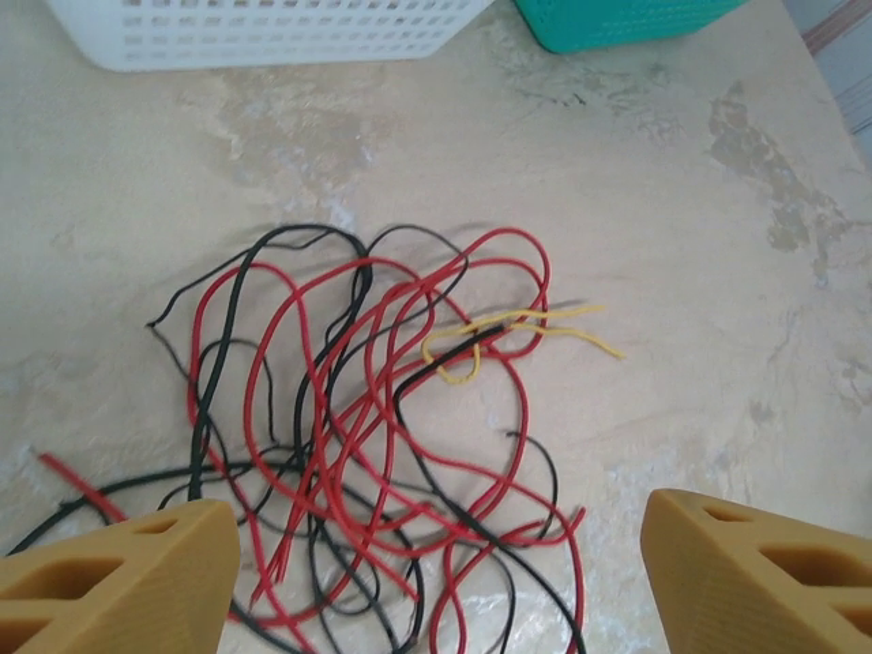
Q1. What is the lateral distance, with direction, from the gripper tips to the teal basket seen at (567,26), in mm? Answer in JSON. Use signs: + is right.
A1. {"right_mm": 88}

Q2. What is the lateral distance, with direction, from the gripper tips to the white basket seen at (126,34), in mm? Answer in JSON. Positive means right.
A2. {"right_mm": -130}

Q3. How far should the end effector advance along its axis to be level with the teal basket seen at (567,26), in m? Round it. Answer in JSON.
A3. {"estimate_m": 0.34}

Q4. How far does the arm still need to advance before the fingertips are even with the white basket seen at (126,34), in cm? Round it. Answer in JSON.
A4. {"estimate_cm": 18}

